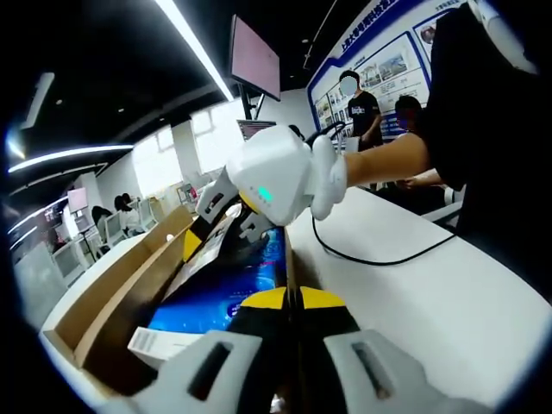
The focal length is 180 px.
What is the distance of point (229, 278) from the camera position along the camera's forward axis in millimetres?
164

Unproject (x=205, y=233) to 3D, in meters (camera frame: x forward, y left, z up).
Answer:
(0.193, 0.093, -0.027)

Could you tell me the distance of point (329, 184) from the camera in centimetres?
13.2

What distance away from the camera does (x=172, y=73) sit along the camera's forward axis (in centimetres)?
188.9

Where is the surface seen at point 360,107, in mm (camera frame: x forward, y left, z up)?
(1593, -779, 1085)

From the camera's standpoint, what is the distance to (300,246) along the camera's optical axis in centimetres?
31.8

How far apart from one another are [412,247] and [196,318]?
284mm

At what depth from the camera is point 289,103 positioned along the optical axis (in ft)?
12.522

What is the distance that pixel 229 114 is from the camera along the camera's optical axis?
3.779 m

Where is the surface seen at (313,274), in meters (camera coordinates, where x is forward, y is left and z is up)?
(0.237, -0.037, -0.089)

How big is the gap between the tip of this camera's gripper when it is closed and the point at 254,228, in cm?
8.7

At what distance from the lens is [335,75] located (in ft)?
7.082

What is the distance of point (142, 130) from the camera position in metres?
3.124

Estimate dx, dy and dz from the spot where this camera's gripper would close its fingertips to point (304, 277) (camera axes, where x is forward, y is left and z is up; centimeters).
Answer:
(11.1, -2.7, -4.2)

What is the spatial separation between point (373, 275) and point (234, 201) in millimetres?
188

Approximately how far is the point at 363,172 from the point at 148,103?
4.002m

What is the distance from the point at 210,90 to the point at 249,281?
4125 millimetres

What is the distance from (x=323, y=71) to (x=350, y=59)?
1026 millimetres

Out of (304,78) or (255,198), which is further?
(304,78)

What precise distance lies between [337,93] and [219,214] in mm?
3067

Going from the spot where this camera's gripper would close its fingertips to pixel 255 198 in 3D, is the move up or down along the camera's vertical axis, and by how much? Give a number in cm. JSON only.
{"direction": "up", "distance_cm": 5.8}

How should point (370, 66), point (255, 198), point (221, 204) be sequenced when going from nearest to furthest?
1. point (255, 198)
2. point (221, 204)
3. point (370, 66)

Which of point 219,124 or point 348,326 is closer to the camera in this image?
point 348,326

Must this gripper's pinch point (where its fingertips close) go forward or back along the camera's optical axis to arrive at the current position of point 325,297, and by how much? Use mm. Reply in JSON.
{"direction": "back", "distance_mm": 29}

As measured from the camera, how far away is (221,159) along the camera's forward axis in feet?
13.311

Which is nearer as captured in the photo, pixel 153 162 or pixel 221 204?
pixel 221 204

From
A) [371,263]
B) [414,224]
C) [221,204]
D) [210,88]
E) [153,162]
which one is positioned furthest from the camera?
[153,162]
